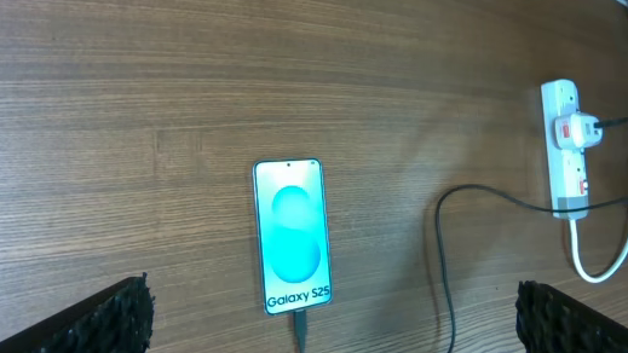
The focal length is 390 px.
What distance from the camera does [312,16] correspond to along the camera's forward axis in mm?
422

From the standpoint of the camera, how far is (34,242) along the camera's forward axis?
0.32 m

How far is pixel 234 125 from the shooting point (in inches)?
15.00

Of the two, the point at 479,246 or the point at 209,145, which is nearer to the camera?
the point at 209,145

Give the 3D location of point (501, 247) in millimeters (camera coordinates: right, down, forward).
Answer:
(251, 95, 510)

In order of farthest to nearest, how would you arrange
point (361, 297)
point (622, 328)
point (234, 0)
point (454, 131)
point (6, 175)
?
1. point (454, 131)
2. point (361, 297)
3. point (234, 0)
4. point (6, 175)
5. point (622, 328)

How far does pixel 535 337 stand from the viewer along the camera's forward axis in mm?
90

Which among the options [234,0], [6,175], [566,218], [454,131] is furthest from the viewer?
[566,218]

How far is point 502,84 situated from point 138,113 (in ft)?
1.53

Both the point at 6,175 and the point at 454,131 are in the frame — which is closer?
the point at 6,175

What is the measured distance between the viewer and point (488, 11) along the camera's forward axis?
0.53 meters

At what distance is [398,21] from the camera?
468 mm

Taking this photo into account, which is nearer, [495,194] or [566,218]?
[495,194]

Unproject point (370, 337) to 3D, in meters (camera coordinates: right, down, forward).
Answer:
(0.062, 0.173, 0.423)

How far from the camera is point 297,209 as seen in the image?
39.1 cm

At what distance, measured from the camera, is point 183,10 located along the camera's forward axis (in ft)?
1.21

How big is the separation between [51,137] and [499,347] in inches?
21.38

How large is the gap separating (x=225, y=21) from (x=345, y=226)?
0.24 meters

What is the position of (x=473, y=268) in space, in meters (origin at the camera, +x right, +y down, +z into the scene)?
(0.203, 0.118, 0.488)

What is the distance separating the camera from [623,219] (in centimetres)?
63.0

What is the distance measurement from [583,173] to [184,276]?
55.8 cm

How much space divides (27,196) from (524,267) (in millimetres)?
563

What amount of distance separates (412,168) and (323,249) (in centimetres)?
14.8
